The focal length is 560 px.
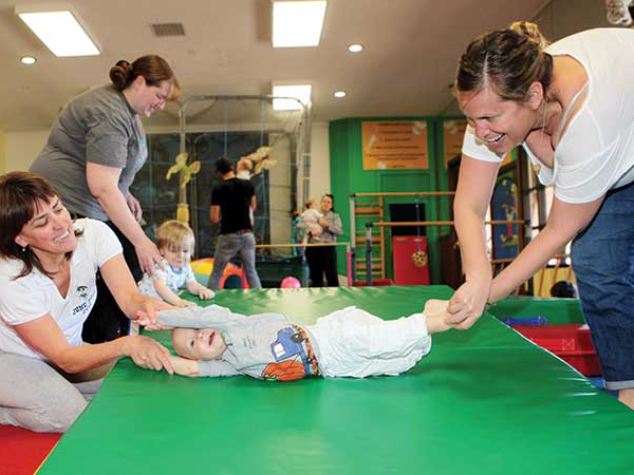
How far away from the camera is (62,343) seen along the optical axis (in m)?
1.49

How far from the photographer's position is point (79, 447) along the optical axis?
39.9 inches

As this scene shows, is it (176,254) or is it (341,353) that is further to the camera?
(176,254)

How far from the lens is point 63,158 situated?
2.19 m

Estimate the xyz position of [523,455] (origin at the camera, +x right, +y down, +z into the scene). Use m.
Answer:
(0.36, 0.38, 0.97)

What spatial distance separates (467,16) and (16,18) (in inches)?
168

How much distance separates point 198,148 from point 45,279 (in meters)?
7.00

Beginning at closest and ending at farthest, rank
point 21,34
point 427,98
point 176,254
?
point 176,254
point 21,34
point 427,98

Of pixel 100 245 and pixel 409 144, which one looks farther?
pixel 409 144

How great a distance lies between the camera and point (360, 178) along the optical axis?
897 centimetres

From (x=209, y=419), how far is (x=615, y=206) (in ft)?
3.78

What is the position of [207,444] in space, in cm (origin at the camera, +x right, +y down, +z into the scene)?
(-20, 38, 103)

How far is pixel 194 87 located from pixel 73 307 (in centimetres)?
619

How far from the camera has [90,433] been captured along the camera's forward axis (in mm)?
1079

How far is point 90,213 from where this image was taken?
227 centimetres

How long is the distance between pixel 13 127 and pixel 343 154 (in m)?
5.28

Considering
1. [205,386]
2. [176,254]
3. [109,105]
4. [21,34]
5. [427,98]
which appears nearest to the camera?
[205,386]

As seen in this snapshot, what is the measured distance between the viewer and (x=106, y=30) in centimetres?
555

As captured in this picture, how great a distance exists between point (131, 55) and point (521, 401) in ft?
20.0

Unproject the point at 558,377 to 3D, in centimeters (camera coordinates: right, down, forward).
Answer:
(60, 35, 141)

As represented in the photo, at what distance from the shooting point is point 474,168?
160 centimetres

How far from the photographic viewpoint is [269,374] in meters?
1.45

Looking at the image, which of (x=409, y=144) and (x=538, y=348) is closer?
(x=538, y=348)
